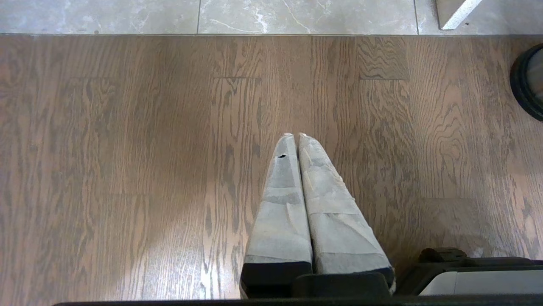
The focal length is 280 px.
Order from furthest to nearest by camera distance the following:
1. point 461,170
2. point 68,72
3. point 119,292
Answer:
point 68,72 > point 461,170 > point 119,292

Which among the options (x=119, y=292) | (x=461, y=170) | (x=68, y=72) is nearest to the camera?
(x=119, y=292)

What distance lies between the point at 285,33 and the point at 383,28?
273 mm

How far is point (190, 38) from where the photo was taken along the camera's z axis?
2.515ft

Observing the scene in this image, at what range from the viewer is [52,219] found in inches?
26.16

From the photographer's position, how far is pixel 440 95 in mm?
719

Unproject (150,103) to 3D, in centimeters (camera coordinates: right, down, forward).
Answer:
(-31.9, -14.5, 72.4)

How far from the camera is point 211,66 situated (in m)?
0.747

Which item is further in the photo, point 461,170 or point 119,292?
point 461,170

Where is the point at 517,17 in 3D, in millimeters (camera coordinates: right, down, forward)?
(685, -392, 762)

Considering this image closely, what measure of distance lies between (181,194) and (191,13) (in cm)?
51.4

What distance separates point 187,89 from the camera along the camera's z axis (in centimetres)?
73.2

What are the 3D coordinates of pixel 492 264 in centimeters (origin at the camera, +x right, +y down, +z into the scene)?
(32.2, 15.4, 39.9)

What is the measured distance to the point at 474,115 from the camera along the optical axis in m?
0.705

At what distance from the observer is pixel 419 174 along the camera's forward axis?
67.7 cm

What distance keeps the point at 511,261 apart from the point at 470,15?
0.690m

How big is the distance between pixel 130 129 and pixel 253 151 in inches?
12.66

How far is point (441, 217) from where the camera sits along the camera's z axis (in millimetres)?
655

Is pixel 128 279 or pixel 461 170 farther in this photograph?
pixel 461 170

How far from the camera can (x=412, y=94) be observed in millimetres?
721

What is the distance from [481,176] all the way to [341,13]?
566 mm

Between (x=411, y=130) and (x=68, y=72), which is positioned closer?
(x=411, y=130)

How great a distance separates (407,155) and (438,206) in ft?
0.454
